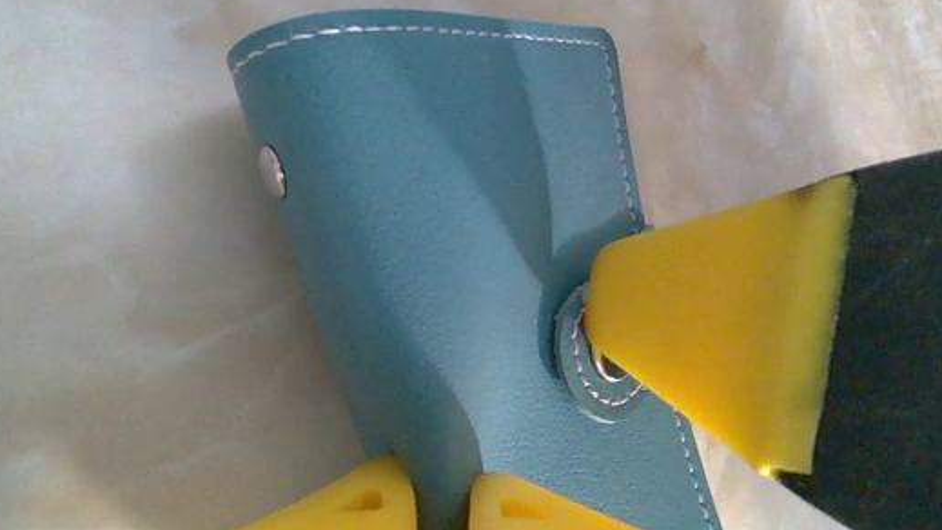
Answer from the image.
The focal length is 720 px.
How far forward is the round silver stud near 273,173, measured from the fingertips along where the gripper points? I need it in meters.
0.013 m
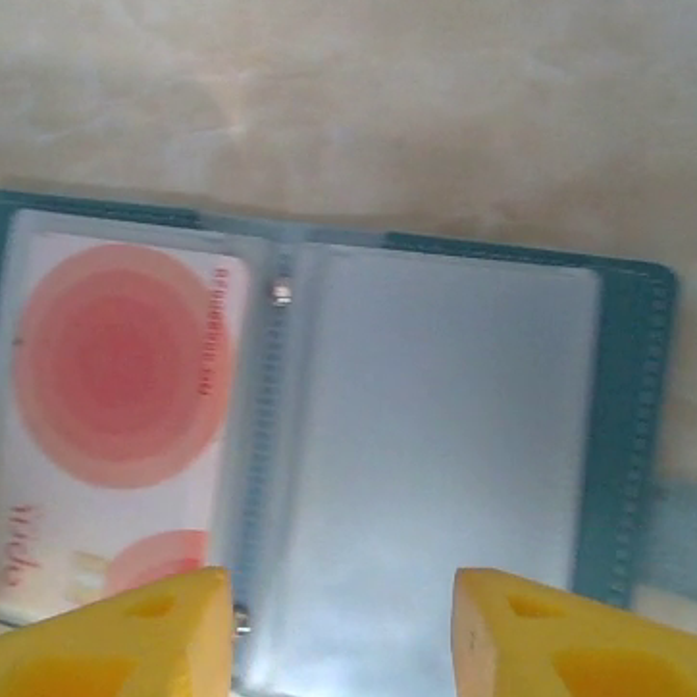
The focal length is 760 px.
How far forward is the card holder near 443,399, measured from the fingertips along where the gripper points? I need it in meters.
0.059 m
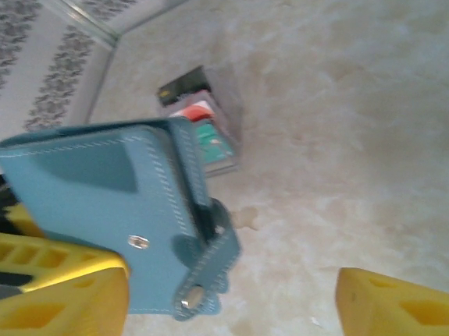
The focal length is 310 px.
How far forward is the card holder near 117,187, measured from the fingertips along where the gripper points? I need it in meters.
0.032 m
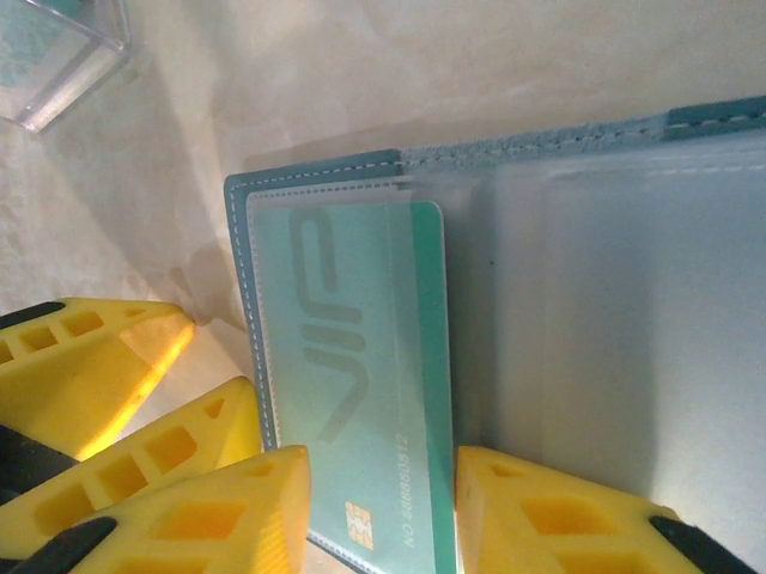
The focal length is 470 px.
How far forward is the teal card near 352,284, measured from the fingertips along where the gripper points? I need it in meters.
0.019 m
